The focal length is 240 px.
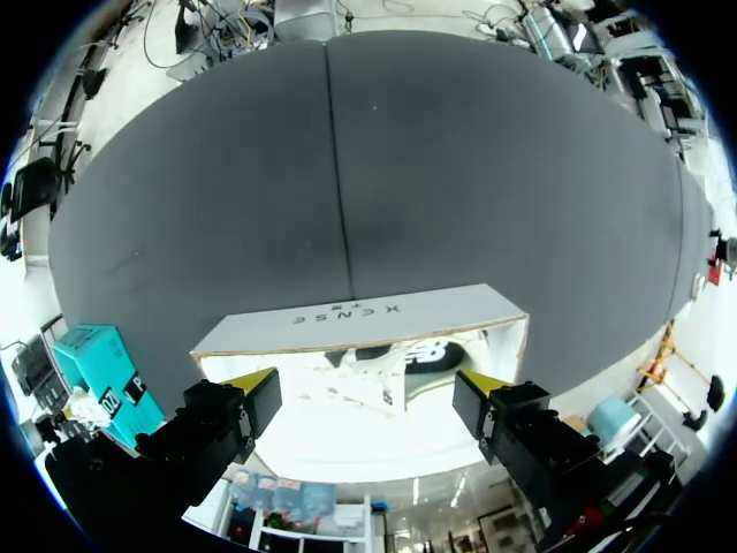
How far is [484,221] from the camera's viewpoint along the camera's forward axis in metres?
0.279

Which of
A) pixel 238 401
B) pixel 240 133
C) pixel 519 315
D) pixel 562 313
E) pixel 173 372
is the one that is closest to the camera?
pixel 238 401

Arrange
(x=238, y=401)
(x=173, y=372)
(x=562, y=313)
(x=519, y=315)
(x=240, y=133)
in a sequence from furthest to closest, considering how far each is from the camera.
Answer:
1. (x=173, y=372)
2. (x=562, y=313)
3. (x=240, y=133)
4. (x=519, y=315)
5. (x=238, y=401)

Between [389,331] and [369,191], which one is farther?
[369,191]

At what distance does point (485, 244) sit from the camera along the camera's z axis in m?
0.288

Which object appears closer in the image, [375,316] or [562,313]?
[375,316]

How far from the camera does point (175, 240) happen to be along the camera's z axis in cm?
27.6

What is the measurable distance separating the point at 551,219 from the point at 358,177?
28.2 cm

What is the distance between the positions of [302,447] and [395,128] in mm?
535

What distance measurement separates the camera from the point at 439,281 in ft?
0.994

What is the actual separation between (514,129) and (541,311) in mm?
281

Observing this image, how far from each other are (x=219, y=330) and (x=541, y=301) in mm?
473

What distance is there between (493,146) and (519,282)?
0.635 ft

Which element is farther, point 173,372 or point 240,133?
point 173,372

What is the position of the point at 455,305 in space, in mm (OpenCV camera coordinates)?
(95, 26, 257)

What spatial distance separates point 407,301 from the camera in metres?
0.284

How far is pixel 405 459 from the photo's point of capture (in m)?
0.340

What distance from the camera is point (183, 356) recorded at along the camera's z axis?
339mm

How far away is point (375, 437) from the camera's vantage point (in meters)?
0.352

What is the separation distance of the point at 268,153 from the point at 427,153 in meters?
0.192

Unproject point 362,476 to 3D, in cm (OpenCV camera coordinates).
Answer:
(-1.2, 32.1, 30.9)

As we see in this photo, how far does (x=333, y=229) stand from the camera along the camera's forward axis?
28.1 cm

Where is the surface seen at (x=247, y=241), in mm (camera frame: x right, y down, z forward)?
(-157, -53, 282)
